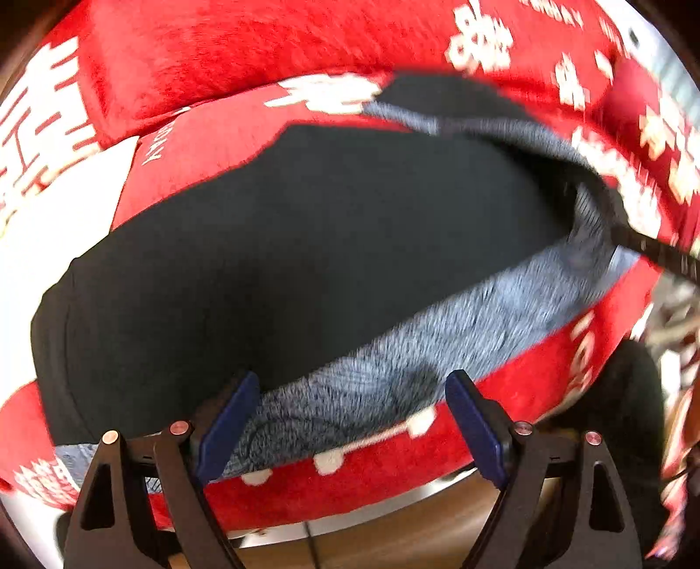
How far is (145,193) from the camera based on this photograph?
0.22m

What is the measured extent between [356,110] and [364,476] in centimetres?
38.2

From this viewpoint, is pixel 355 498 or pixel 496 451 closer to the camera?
pixel 496 451

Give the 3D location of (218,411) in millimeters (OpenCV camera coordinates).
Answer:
(-45, 38, 77)

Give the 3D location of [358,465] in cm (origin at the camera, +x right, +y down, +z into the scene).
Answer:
(0.4, 11.2, 15.6)

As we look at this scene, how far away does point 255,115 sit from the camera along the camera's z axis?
0.28m

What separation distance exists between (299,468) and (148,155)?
42.2cm

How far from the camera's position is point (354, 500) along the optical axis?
152 millimetres

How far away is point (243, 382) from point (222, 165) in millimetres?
234

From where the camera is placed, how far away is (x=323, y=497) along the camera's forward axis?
0.492 feet

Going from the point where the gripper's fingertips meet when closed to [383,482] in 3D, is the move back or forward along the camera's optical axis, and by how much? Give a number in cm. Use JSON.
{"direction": "forward", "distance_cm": 2.6}

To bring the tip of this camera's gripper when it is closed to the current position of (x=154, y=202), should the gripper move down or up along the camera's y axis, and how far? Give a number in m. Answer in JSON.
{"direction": "up", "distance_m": 0.134}

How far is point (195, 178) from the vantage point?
8.72 inches

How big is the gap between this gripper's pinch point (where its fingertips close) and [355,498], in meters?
0.11

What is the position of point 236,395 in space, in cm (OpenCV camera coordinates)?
(-4.2, 3.5, 8.8)

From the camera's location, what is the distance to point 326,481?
6.00 inches

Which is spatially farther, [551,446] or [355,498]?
[355,498]

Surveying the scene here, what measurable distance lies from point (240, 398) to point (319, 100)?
1.230ft

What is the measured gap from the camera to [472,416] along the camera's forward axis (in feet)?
0.27

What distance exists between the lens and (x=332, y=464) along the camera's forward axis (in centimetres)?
15.5

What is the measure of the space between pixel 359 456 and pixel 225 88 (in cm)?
49.2

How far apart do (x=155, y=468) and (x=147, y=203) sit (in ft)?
0.88

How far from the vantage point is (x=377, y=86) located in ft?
1.09

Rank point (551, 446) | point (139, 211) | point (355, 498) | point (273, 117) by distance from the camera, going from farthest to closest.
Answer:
point (273, 117)
point (139, 211)
point (355, 498)
point (551, 446)

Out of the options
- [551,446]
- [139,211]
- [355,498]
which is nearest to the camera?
[551,446]

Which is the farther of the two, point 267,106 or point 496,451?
point 267,106

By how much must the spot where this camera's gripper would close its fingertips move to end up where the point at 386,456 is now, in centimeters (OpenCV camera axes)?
(2.3, 7.2, 2.8)
